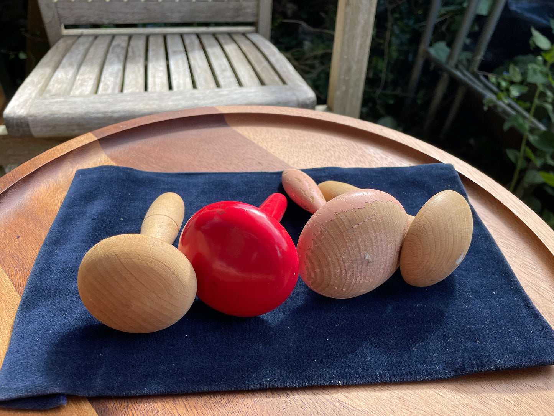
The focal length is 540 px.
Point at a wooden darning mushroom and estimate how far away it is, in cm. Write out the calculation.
Location: (429, 235)
Opposite edges: (319, 184), (466, 253)
Size in the image = √((466 − 319)² + (253 − 184)²) = 162 px
Actual size ≈ 11.1 cm
Depth = focal length × actual size ÷ size in the image = 540 × 11.1 ÷ 162 = 37.0 cm
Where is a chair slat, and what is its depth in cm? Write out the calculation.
Location: (142, 104)
Opposite edges: (31, 118), (292, 91)
Size in the image = √((292 − 31)² + (118 − 91)²) = 262 px
Actual size ≈ 33.7 cm
Depth = focal length × actual size ÷ size in the image = 540 × 33.7 ÷ 262 = 69.5 cm
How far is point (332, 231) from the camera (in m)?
0.354
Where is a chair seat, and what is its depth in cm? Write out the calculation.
Location: (150, 80)
Opposite edges: (12, 98), (292, 66)
Size in the image = √((292 − 12)² + (98 − 66)²) = 282 px
Actual size ≈ 40.0 cm
Depth = focal length × actual size ÷ size in the image = 540 × 40.0 ÷ 282 = 76.6 cm
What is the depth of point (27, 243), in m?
0.428
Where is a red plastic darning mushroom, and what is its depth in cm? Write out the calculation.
Location: (241, 256)
Opposite edges: (214, 203), (268, 310)
Size in the image = √((268 − 214)² + (310 − 203)²) = 120 px
Actual size ≈ 7.6 cm
Depth = focal length × actual size ÷ size in the image = 540 × 7.6 ÷ 120 = 34.2 cm
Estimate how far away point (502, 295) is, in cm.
39.2
